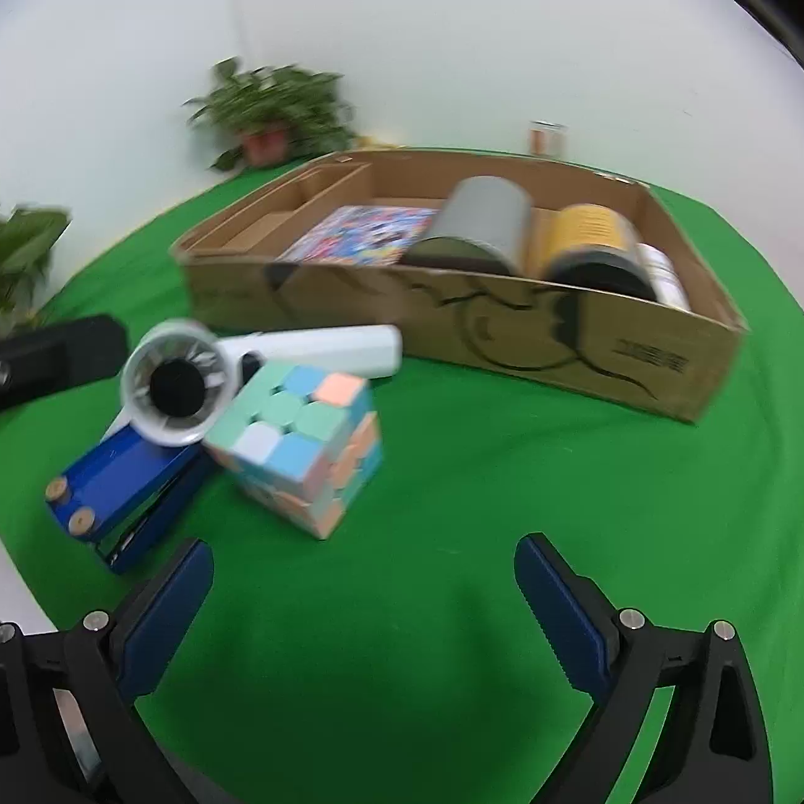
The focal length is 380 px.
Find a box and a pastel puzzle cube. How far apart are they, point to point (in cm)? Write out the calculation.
Box: at (649, 355), depth ~ 17.6 cm
Pastel puzzle cube: at (299, 436), depth ~ 16.9 cm
Difference in the image plane ~ 20.3 cm
Depth difference = 17.6 - 16.9 = 0.7 cm
Straight-line distance = sqrt(difference in the image plane**2 + depth difference**2) = sqrt(20.3**2 + 0.7**2) = 20.3 cm
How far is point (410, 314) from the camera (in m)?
0.235
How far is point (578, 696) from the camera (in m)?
0.123
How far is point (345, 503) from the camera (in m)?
0.200
